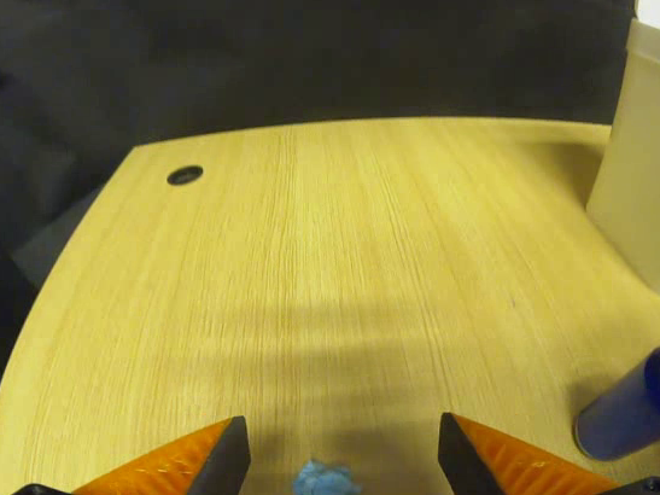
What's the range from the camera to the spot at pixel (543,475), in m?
Roughly 0.084 meters
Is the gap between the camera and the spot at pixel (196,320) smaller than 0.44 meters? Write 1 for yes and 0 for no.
1
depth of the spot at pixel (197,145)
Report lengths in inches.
Roughly 22.2 inches
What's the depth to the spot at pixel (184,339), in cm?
Roughly 28.1 centimeters
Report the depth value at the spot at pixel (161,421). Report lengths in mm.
Roughly 224 millimeters
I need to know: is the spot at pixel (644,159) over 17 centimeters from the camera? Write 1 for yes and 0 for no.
1
